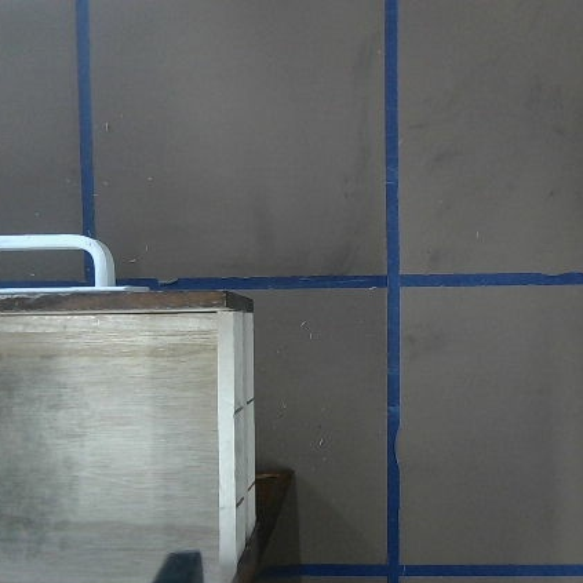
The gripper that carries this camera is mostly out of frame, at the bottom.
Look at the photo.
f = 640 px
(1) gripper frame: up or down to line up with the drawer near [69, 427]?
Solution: Down
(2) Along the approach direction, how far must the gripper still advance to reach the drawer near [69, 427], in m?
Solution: 0.236 m
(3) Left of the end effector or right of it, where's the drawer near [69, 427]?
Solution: Left
